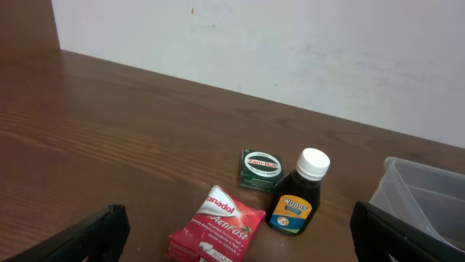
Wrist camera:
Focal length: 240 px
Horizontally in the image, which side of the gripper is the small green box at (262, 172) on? right
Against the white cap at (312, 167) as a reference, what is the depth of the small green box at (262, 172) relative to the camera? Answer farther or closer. farther
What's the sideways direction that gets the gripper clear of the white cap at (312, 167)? left
